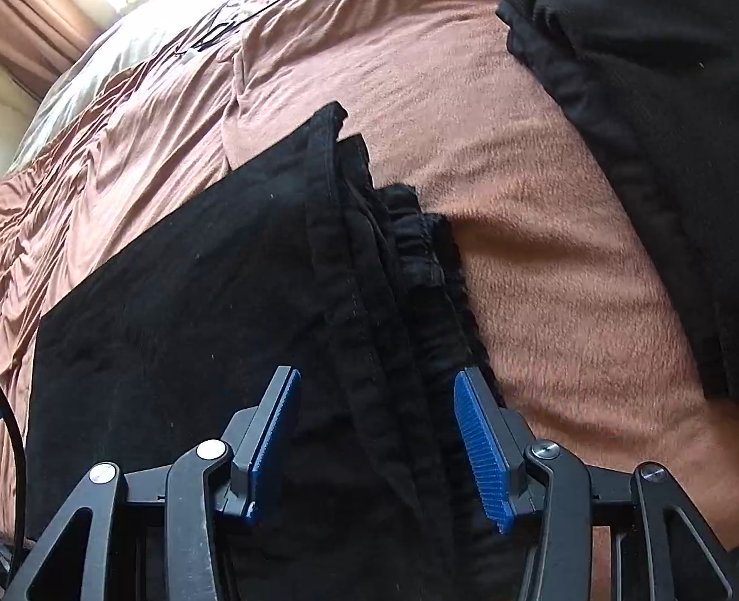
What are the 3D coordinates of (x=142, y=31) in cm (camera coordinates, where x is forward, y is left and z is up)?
(81.2, 67.1, 77.5)

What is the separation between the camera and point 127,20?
95.3 cm

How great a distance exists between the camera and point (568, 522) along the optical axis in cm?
5.4

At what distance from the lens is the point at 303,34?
0.395 m

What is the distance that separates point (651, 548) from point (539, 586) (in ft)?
0.076

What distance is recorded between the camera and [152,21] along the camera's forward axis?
82.1cm

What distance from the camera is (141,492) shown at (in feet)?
0.206

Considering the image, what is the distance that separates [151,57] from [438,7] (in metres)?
0.763

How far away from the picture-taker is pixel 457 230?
21.6 centimetres

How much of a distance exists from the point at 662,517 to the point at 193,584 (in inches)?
3.17

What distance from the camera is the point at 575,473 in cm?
6.6

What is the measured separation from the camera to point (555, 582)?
4.3 centimetres

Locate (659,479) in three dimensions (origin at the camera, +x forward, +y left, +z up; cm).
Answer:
(5.8, -5.8, -3.7)

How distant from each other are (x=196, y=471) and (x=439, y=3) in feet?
1.441

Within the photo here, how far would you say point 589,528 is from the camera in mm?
52

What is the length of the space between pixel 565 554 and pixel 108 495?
0.082m

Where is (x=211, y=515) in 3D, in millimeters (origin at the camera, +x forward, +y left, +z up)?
(59, 28, -38)
